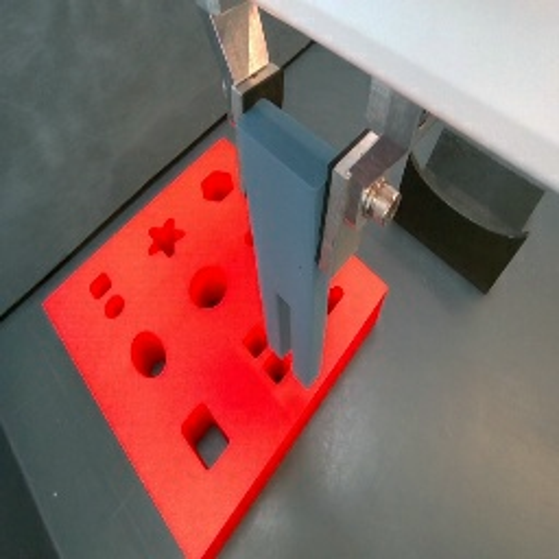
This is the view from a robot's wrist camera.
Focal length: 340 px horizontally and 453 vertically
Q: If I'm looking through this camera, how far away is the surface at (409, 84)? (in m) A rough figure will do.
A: 0.07 metres
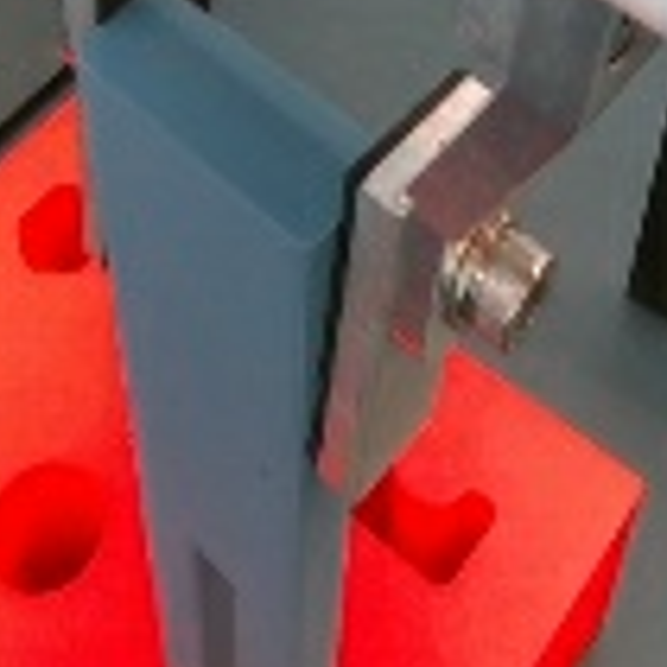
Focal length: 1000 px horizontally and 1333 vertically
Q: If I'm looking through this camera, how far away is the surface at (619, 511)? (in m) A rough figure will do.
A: 0.27 metres
